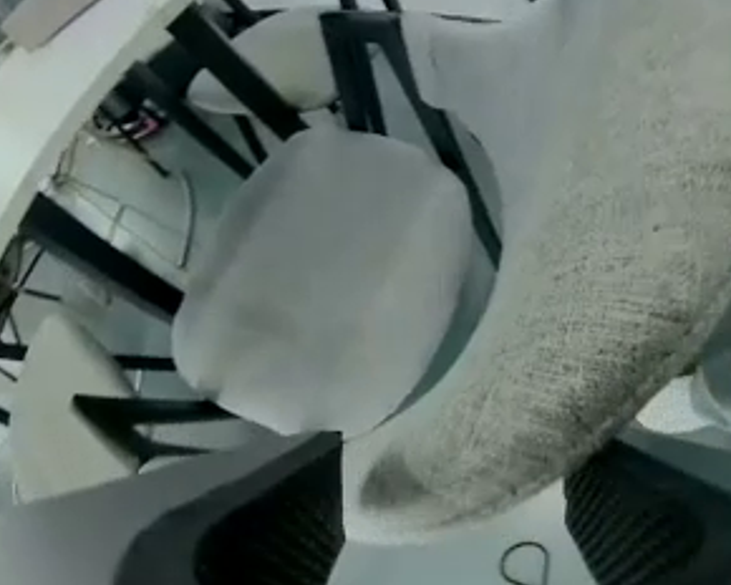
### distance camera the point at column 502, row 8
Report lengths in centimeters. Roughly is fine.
100 cm

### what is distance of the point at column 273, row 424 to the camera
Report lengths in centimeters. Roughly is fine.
48 cm

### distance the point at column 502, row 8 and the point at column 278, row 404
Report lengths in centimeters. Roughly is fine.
132 cm

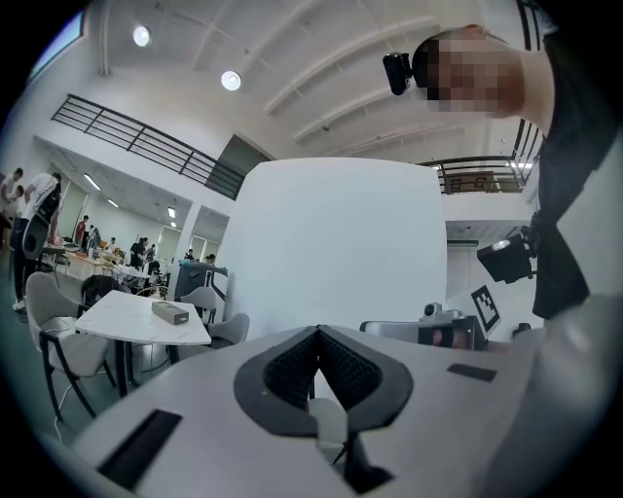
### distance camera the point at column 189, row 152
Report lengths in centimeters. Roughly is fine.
273 cm

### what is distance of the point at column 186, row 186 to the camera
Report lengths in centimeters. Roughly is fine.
274 cm

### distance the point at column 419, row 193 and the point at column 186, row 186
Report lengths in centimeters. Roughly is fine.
438 cm

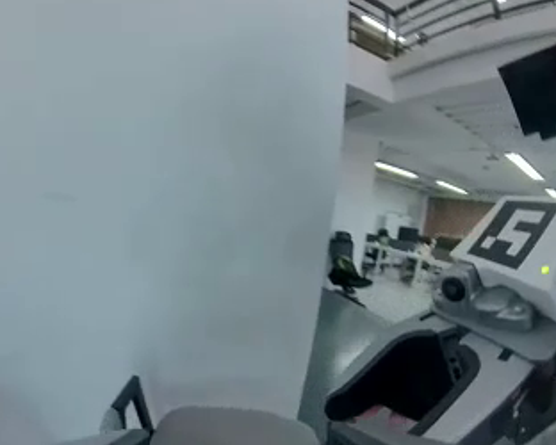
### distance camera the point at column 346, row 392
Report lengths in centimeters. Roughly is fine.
16 cm

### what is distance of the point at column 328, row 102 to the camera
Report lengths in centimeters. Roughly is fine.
86 cm

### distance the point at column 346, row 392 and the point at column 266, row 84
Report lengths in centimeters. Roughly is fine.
79 cm

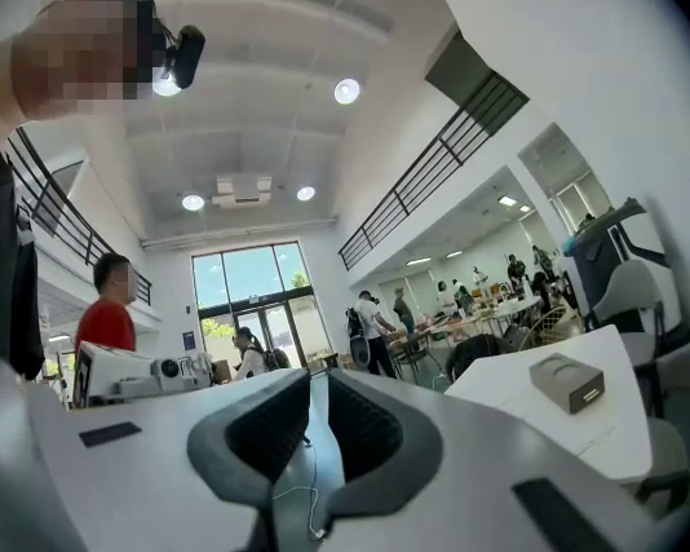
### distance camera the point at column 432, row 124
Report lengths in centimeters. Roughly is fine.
321 cm

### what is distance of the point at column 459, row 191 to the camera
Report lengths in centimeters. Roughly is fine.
319 cm

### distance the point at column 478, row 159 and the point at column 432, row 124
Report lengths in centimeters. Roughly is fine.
126 cm

